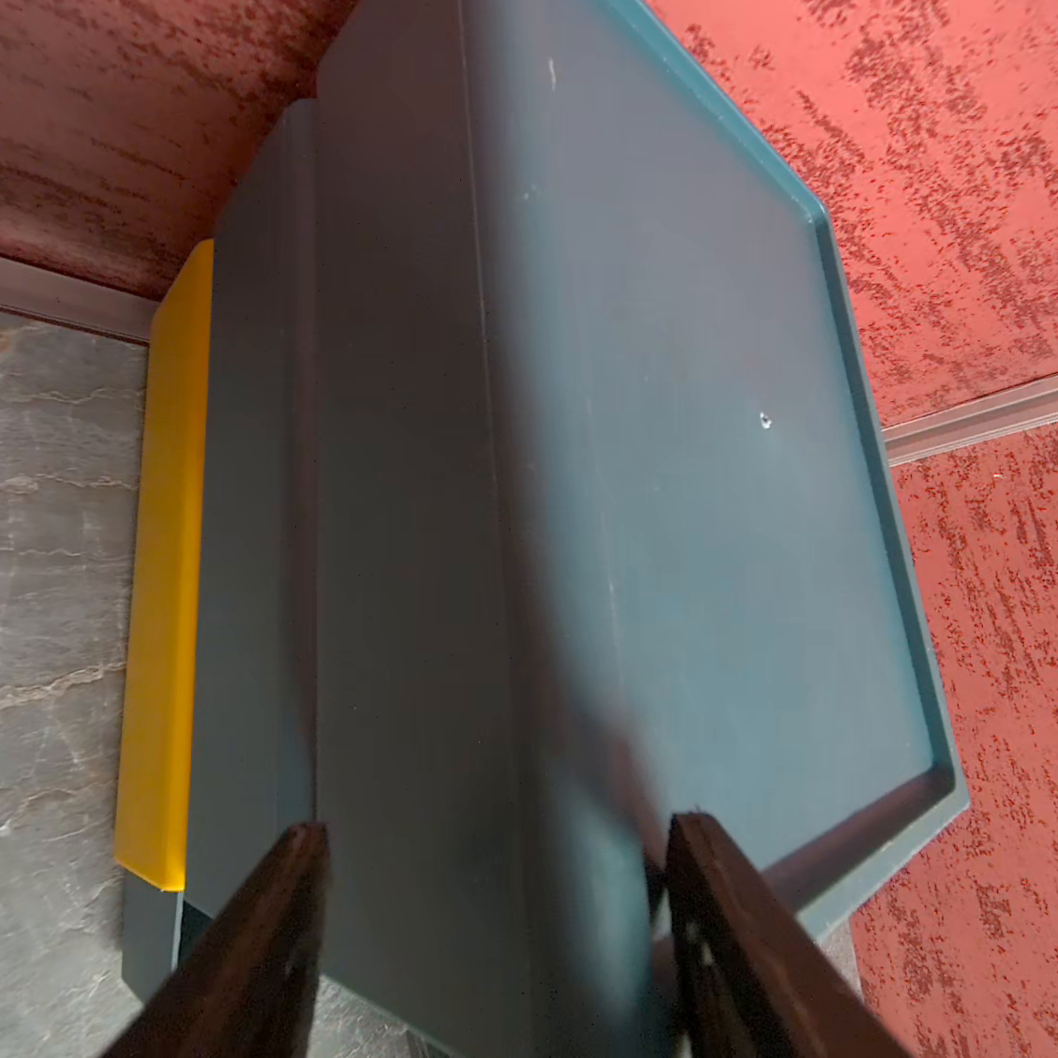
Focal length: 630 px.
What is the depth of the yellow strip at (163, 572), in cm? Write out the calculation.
True size: about 19.5 cm
Edges: (148, 881), (178, 275)
Size in pixels = sqrt((178 - 148)^2 + (881 - 275)^2) = 607 px
Distance from the camera = focal length * true size / size in pixels = 630 * 19.5 / 607 = 20.2 cm
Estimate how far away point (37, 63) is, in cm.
19.4
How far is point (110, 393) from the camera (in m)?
0.266
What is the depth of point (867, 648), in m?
0.178
